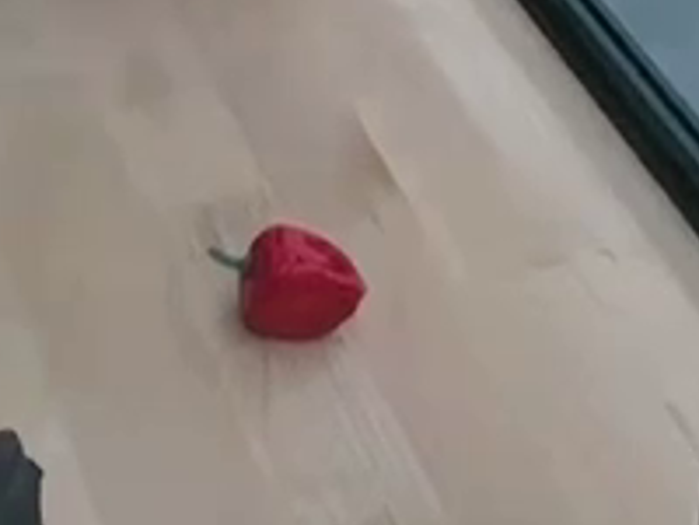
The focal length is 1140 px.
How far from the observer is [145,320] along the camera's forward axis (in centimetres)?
32.5

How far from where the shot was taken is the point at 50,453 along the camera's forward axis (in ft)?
0.94

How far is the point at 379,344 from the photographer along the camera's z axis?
347 millimetres

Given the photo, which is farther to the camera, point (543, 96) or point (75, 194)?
point (543, 96)

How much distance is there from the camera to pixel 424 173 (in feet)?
1.34

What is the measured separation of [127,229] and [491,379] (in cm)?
12.1

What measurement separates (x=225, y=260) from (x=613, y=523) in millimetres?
135

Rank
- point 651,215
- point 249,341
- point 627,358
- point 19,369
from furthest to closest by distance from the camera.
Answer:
point 651,215
point 627,358
point 249,341
point 19,369

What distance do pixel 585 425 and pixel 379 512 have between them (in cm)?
8.0

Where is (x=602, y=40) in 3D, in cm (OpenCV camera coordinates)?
(10.2, -9.0, 47.0)

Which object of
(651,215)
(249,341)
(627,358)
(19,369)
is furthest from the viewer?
(651,215)

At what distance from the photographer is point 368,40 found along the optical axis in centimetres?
44.9

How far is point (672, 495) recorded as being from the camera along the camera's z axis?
1.129 ft

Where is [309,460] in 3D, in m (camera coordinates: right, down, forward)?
(-0.012, 0.054, 0.312)

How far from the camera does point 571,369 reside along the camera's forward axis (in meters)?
0.37

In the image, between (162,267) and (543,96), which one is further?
(543,96)

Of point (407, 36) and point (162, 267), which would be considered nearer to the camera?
point (162, 267)

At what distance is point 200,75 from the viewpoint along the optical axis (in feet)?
1.33

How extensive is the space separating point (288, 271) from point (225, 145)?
0.262 ft

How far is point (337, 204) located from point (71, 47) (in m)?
0.11

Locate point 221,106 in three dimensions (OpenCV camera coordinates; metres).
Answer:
(-0.045, -0.054, 0.397)

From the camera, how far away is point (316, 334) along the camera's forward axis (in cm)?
33.7

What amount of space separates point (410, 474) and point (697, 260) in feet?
0.53
